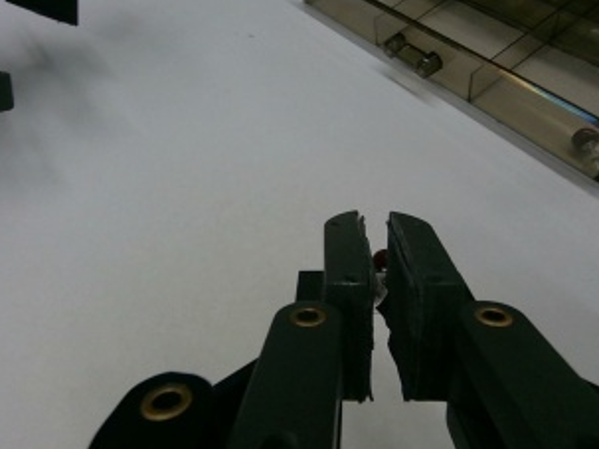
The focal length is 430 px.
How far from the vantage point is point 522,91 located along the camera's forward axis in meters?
0.176

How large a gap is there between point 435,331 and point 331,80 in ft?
0.671

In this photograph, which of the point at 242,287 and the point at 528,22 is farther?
the point at 528,22

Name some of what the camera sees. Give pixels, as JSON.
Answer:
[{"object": "clear box", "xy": [552, 64]}]

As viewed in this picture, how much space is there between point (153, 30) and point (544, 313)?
31.0cm

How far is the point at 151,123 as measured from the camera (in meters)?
0.258

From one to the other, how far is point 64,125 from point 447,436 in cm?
26.9

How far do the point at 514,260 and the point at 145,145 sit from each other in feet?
0.657

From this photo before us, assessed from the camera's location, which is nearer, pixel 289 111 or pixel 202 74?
pixel 289 111

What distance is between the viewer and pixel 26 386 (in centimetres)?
18.0

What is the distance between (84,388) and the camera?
0.174m

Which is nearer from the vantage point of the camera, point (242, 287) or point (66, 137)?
point (242, 287)

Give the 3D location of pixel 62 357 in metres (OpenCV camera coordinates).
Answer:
(-0.096, 0.054, 0.184)

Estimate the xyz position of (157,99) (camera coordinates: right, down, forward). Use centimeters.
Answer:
(-8.7, -7.7, 27.0)

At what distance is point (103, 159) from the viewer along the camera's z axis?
249 mm

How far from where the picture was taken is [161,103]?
26.7 cm

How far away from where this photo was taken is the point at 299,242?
19.1 cm

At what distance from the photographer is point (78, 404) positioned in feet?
0.561
